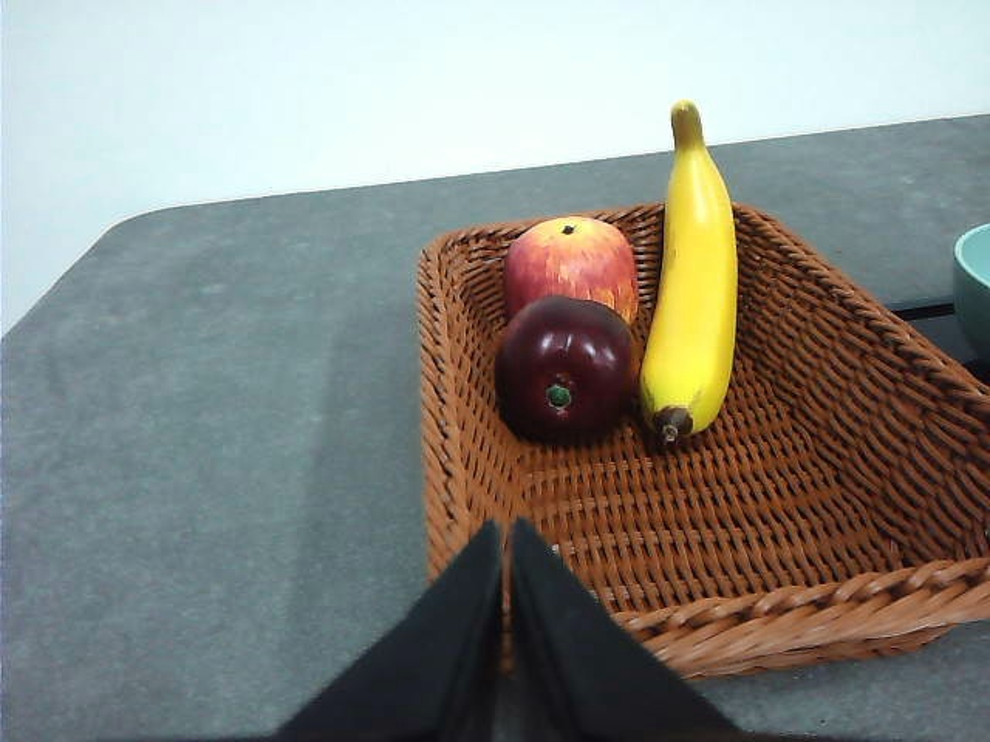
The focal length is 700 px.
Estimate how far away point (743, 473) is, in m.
0.293
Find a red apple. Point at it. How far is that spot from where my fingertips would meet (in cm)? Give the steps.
Where the fingertips would meet: pixel (512, 540), depth ≈ 12.3 cm
Red apple: pixel (568, 255), depth ≈ 33.7 cm
Ahead = object depth - fingertip depth = 33.7 - 12.3 = 21.4 cm
Right of the fingertips ≈ 2.9 cm
Down from the fingertips ≈ -8.6 cm
Total distance = sqrt(ahead^2 + right^2 + down^2) = sqrt(21.4^2 + 2.9^2 + (-8.6)^2) = 23.2 cm
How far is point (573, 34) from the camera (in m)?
0.637
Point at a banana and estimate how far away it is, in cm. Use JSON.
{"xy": [686, 370], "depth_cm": 29.2}
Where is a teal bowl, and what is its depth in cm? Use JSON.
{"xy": [967, 255], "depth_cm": 33.2}
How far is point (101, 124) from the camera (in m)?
0.628
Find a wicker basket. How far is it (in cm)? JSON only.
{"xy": [812, 529], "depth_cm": 26.5}
